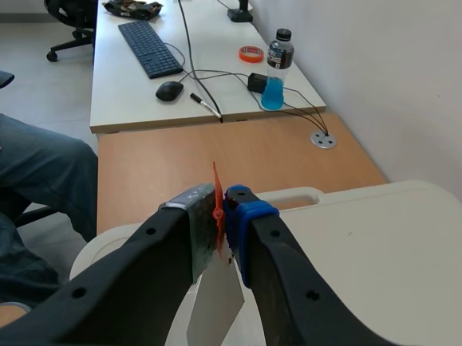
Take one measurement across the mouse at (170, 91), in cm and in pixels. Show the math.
Real span ~ 7.1 cm
Endpoints: (156, 91), (181, 91)
Apparent span = 181 - 156 = 25 px
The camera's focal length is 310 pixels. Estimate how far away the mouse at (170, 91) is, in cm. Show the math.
Depth = focal length * real span / apparent span = 310 * 7.1 / 25 = 88.0 cm
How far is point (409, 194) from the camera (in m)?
0.474
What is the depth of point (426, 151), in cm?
68.1
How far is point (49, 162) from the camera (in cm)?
96.3
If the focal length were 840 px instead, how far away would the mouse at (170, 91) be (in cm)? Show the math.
Depth = focal length * real span / apparent span = 840 * 7.1 / 25 = 238.6 cm
